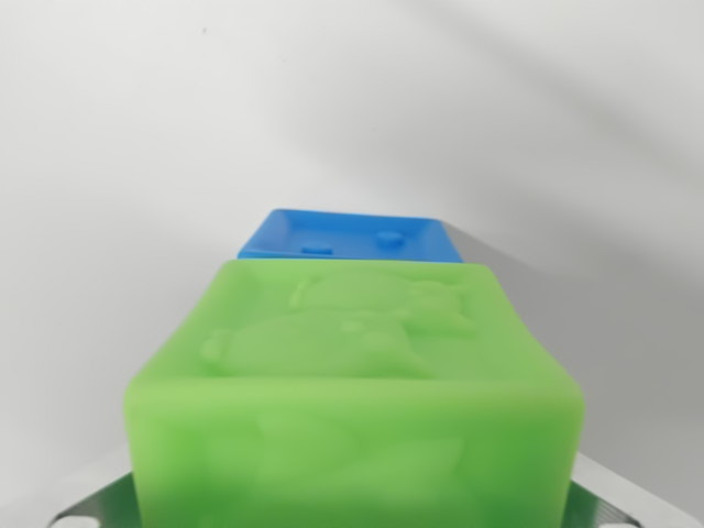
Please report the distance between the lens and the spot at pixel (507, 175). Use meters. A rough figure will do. Approximately 0.17 meters.
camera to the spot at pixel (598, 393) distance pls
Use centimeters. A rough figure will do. The depth is 19 centimeters.
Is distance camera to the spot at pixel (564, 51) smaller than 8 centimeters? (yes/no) no
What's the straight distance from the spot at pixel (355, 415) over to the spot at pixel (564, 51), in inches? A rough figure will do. I'd say 5 inches.
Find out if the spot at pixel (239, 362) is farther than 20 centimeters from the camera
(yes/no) no
